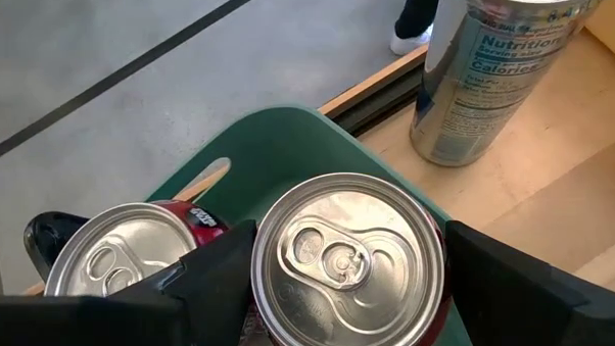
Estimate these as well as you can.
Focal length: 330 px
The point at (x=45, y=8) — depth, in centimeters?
176.7
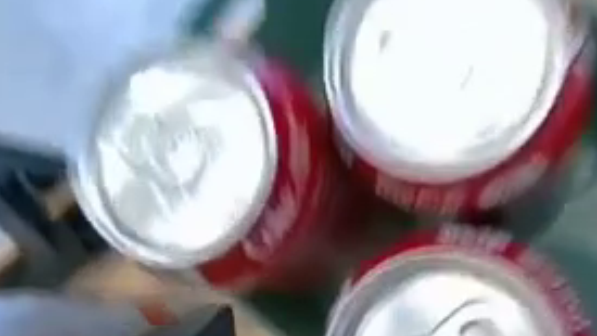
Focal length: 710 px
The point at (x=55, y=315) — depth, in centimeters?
22.3
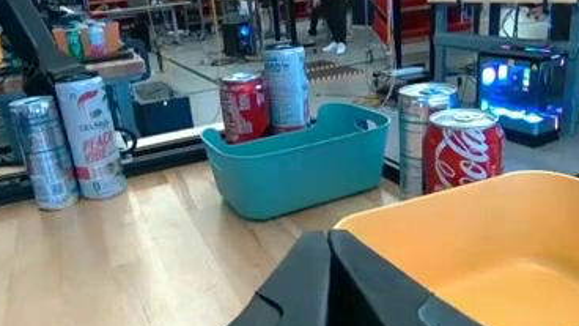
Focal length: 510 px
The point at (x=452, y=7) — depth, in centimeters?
403.2
